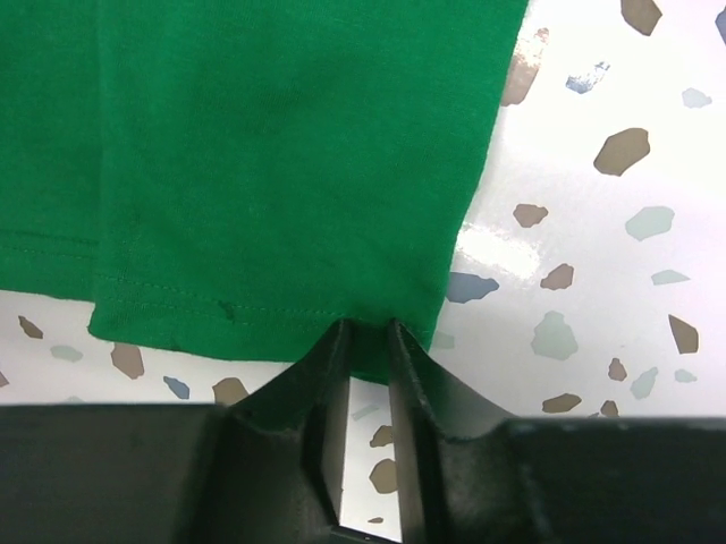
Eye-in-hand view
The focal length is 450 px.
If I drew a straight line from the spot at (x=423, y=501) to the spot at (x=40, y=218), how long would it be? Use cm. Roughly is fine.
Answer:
Just about 15cm.
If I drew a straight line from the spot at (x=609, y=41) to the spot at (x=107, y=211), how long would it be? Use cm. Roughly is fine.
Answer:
Just about 15cm.
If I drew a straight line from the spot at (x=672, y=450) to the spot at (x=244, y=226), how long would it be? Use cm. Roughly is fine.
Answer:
Just about 13cm.
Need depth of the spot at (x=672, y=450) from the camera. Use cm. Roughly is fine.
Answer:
Estimated at 3cm.
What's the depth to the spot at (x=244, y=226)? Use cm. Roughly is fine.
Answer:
About 14cm.
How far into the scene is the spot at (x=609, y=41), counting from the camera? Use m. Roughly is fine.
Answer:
Close to 0.12m.
